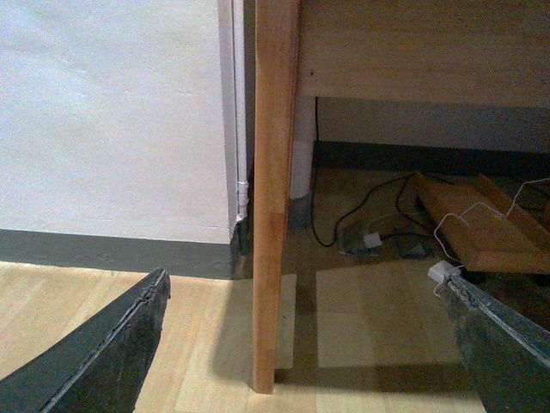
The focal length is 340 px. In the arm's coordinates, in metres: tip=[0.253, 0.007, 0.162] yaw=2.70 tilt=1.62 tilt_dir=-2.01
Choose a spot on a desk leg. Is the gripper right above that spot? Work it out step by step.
Desk leg: pixel (273, 198)
Spot straight below the gripper: below the image
Offset right in the image ≈ -0.006 m
Offset up in the image ≈ 0.294 m
Image right, in the arm's axes = (cos(yaw), sin(yaw)) = (cos(2.70), sin(2.70)) = (-0.904, 0.427)
Image up, in the arm's axes = (-sin(yaw), cos(yaw)) = (-0.427, -0.904)
Move = offset right * image right + offset up * image up = -0.006 * (-0.904, 0.427) + 0.294 * (-0.427, -0.904) = (-0.120, -0.268) m
Target = tip + move = (0.253, 0.007) + (-0.120, -0.268) = (0.133, -0.261) m
Distance to move = sqrt((-0.120)^2 + (-0.268)^2) = 0.294 m
Lined up (within 0.02 m)? 0.294 >= 0.02, so no
